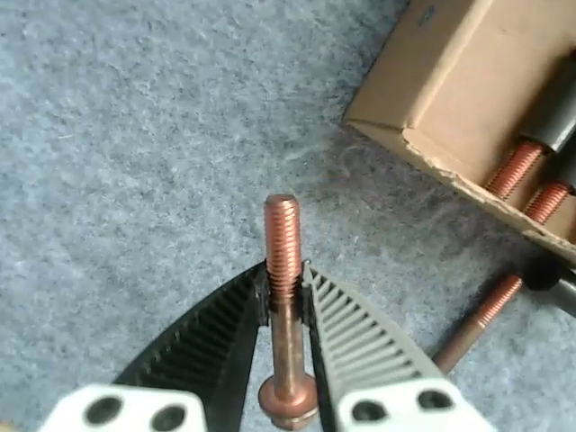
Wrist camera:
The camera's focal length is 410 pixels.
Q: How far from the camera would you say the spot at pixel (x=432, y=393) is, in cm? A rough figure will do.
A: The depth is 8cm.
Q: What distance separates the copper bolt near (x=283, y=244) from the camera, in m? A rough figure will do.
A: Its depth is about 0.11m.
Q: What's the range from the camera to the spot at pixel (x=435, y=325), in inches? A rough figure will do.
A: Maybe 8in.
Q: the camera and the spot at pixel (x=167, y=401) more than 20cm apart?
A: No.
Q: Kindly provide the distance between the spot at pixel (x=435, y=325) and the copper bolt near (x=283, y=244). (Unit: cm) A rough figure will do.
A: Around 12cm.
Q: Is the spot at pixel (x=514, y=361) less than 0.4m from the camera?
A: Yes.
